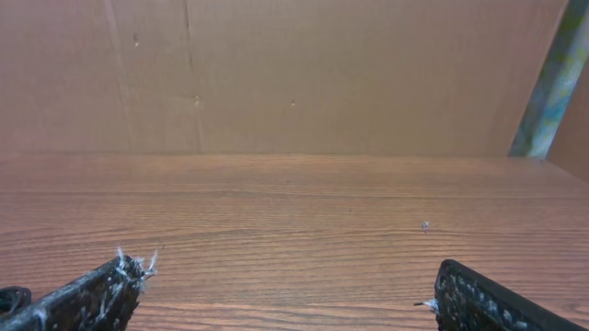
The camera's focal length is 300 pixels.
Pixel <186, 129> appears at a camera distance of 61.8 cm.
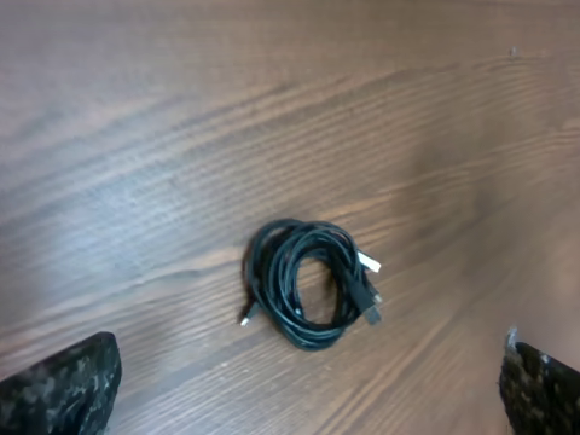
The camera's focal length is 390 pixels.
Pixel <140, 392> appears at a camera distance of 27.0 cm.
